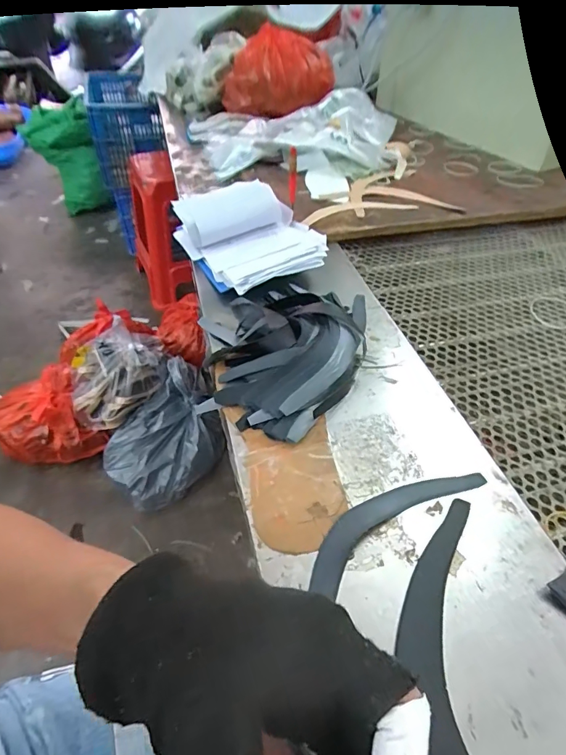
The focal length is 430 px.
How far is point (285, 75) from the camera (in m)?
0.926
